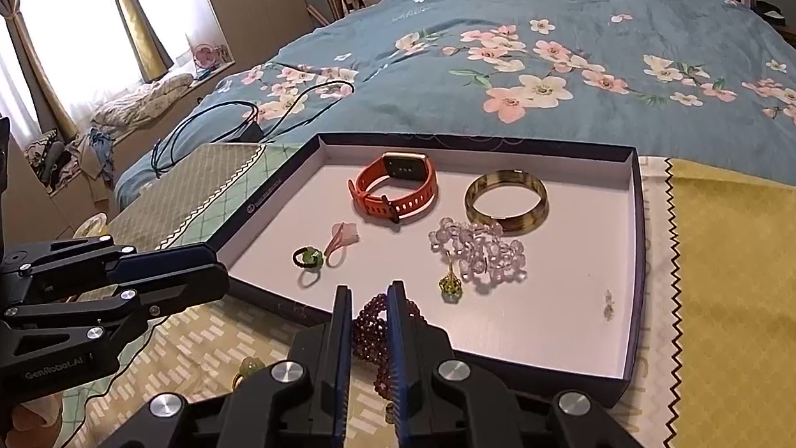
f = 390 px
[request] To grasp the orange watch, what opening width is needed?
[reply] 3 inches
[request] How much distance separates the camera from the orange watch?
[reply] 13 inches
